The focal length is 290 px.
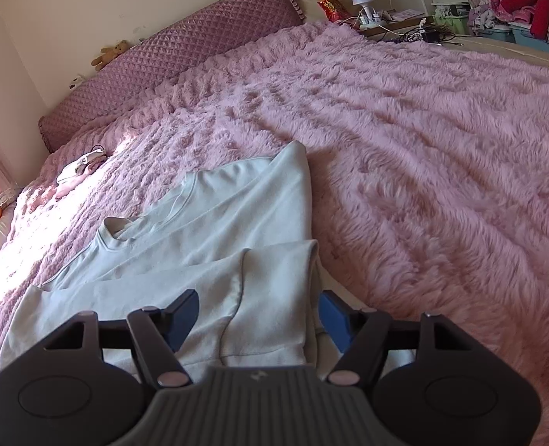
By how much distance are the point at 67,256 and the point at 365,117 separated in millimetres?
551

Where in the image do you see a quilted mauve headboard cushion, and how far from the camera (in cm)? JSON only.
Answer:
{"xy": [170, 54], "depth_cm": 152.8}

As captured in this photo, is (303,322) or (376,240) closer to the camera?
(303,322)

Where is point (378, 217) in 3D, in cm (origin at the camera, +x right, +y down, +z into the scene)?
(7.8, -0.4, 20.8)

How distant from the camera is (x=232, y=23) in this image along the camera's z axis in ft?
4.776

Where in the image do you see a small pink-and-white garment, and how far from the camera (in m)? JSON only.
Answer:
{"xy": [77, 169], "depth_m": 1.108}

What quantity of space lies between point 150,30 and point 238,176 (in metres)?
2.029

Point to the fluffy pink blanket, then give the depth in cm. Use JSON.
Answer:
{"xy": [418, 139], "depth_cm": 25.5}

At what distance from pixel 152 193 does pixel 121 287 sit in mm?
209

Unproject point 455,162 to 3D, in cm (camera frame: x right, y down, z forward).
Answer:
(15.3, -5.1, 20.8)

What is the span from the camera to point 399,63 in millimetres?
469

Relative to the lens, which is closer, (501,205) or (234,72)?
(501,205)

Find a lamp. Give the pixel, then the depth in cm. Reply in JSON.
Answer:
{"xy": [363, 0], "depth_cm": 96.6}

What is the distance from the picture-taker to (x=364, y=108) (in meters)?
0.377

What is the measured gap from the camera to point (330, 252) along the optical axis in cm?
21.2

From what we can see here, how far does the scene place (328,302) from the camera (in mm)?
114

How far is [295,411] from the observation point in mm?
47

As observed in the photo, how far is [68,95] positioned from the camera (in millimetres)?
1648

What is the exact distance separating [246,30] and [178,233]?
5.442 ft

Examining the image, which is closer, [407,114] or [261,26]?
[407,114]

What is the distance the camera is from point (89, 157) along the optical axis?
1.152m
